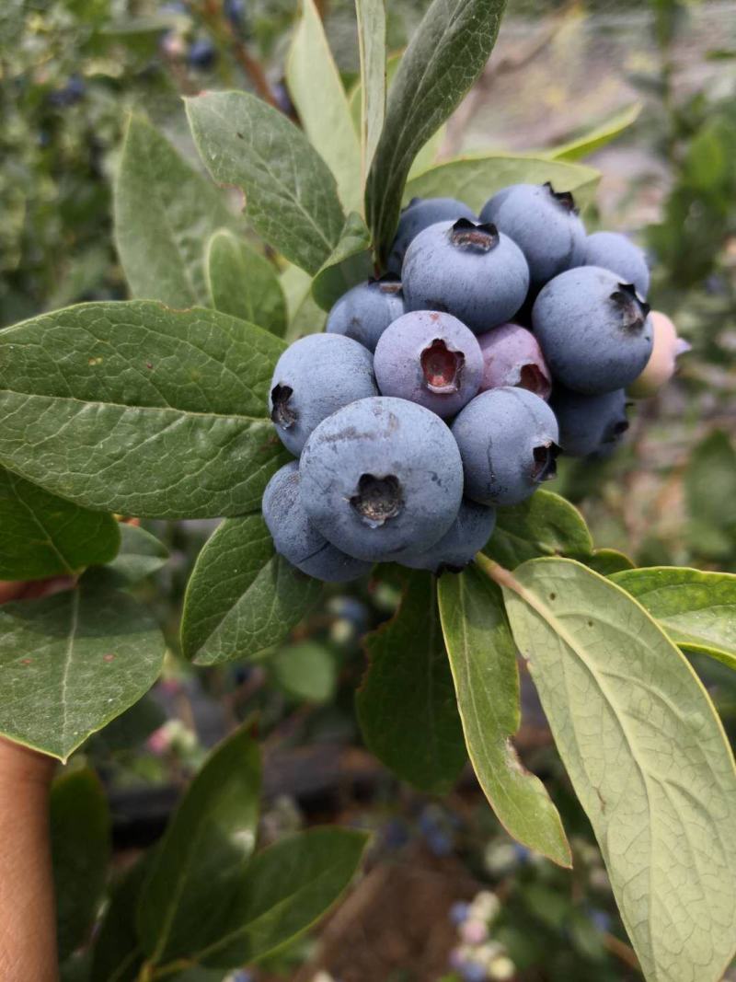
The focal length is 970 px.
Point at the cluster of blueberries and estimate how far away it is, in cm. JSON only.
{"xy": [457, 381], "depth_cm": 11.9}
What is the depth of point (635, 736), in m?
0.12
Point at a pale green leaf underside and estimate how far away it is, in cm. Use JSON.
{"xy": [495, 711], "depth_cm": 12.7}
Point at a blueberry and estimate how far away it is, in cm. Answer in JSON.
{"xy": [382, 478], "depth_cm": 10.9}
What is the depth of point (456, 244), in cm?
12.3
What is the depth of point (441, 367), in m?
0.12
